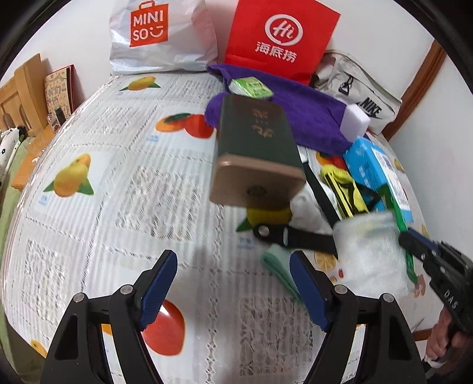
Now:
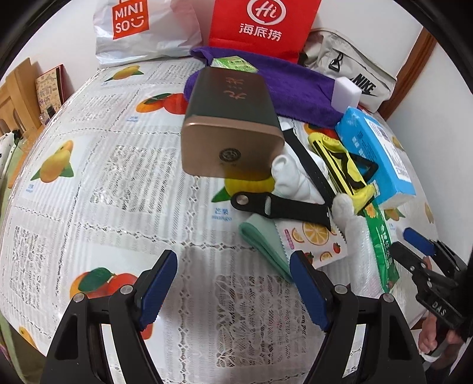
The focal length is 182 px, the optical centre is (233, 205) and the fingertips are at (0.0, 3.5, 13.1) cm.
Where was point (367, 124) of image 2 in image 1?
[374, 155]
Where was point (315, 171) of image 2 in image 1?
[326, 203]
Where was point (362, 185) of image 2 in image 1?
[365, 214]
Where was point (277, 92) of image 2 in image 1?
[294, 122]
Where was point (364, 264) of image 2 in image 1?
[367, 284]
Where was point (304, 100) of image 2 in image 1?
[316, 127]
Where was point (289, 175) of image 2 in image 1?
[306, 210]
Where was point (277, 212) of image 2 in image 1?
[293, 242]
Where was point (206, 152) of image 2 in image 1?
[235, 187]
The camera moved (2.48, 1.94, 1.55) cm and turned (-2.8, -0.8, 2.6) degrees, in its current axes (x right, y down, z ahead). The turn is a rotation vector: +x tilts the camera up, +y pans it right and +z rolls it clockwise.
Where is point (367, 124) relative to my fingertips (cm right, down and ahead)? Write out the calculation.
Same point in image 1: (374, 155)
Lens distortion: too large to triangulate
Estimated depth ≈ 19.8 cm
Right of the camera ≈ 20.1 cm
Down from the camera ≈ -12.2 cm
Offset = (right, down, depth) - fingertips = (20.1, -12.2, 19.8) - (0.0, 3.5, 13.1) = (20.1, -15.7, 6.7) cm
Between the fingers? no
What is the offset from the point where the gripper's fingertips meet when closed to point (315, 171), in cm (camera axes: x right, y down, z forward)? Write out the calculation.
Same point in image 1: (326, 203)
Lens distortion: too large to triangulate
Estimated depth ≈ 18.1 cm
Right of the camera ≈ 8.9 cm
Down from the camera ≈ -3.7 cm
Offset = (right, down, depth) - fingertips = (8.9, -3.7, 18.1) - (0.0, 3.5, 13.1) = (8.9, -7.2, 5.0) cm
Between the fingers? no
